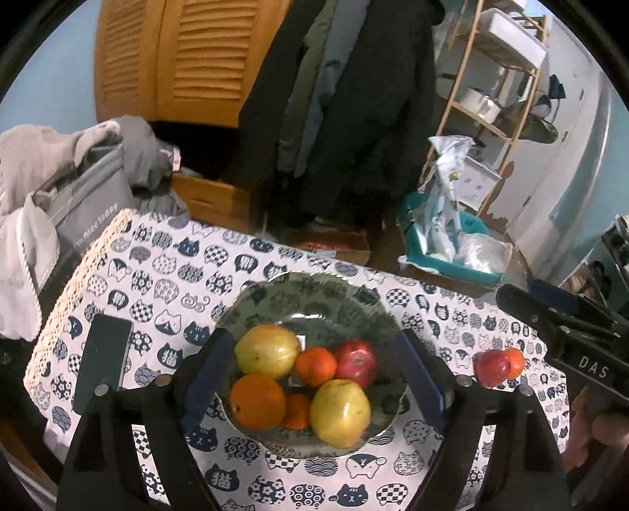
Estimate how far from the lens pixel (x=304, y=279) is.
14.7 inches.
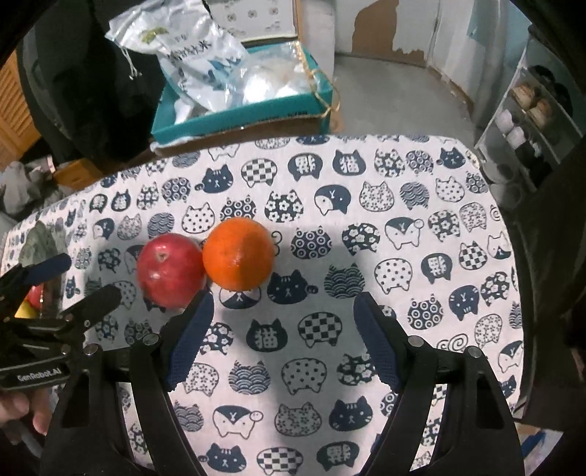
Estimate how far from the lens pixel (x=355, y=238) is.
8.9 inches.
